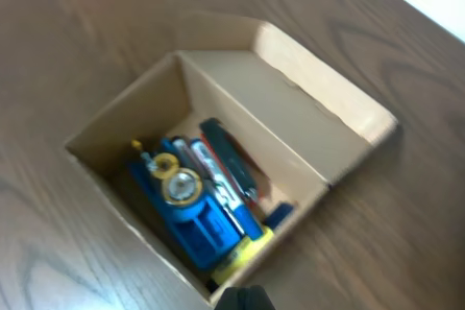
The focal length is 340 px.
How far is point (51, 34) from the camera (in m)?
0.459
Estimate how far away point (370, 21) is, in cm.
45.7
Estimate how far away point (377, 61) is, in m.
0.436
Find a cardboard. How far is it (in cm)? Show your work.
Pixel: (242, 76)
Edge pixels: (154, 67), (305, 215)
Apparent size = √((305 − 154)² + (215 − 67)²) = 211 px
Real size ≈ 19.6 cm
Depth = focal length × real size / apparent size = 340 × 19.6 / 211 = 31.6 cm
